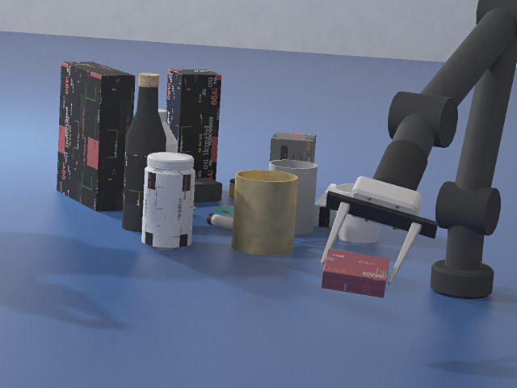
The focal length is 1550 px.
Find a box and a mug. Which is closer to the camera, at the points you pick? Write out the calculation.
Box: at (94, 133), depth ≈ 240.6 cm
Mug: at (264, 212), depth ≈ 218.4 cm
Comparison: 218.4 < 240.6
Closer: mug
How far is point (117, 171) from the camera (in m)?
2.42
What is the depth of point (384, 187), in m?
1.80
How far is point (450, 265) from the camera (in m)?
2.04
